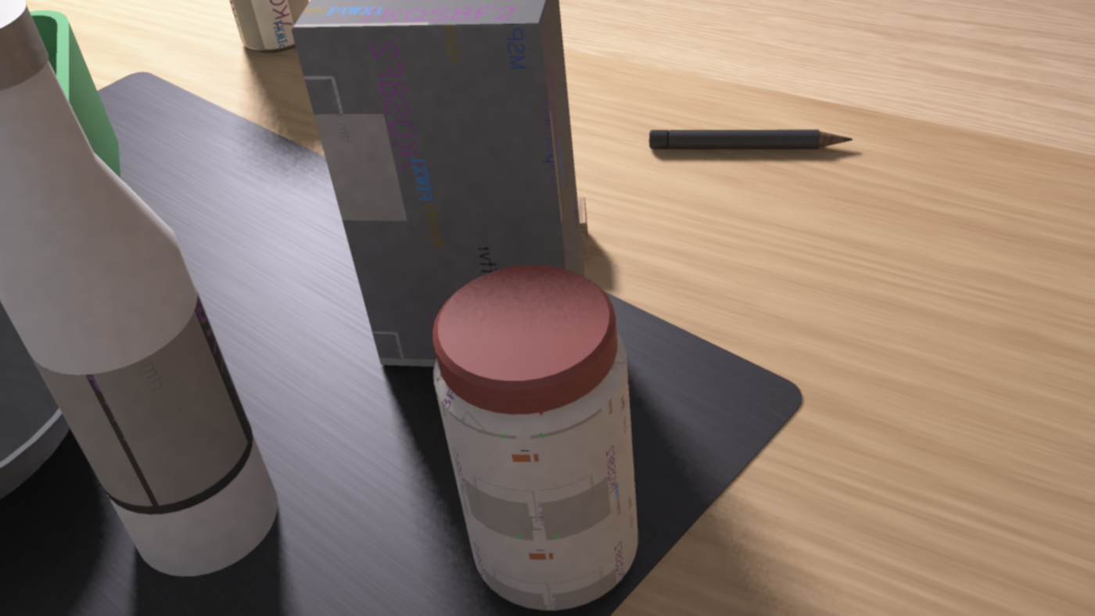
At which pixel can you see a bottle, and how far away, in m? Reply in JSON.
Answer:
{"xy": [120, 331], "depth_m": 0.369}

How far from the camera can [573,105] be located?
696 millimetres

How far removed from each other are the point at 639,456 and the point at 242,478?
0.163 meters

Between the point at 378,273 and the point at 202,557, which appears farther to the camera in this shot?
the point at 378,273

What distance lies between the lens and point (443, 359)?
35.7 cm

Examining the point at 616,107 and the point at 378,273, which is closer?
the point at 378,273

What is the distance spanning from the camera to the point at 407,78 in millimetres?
426

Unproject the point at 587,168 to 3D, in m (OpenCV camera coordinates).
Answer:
(0.023, -0.080, 0.644)

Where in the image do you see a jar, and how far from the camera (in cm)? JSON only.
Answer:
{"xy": [539, 433], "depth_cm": 35.4}

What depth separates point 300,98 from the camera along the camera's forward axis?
735mm

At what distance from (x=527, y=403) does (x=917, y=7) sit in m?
1.846

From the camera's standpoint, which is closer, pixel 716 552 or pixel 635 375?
pixel 716 552

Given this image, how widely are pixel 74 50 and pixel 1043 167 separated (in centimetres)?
54.8

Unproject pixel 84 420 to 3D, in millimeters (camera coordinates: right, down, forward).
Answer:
(-163, 40, 394)

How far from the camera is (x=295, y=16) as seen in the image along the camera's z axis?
30.47 inches

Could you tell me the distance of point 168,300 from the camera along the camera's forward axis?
14.96 inches

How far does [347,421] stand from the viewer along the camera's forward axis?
0.509 metres

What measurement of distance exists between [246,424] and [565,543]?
0.462ft

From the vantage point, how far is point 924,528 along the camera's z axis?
1.437ft
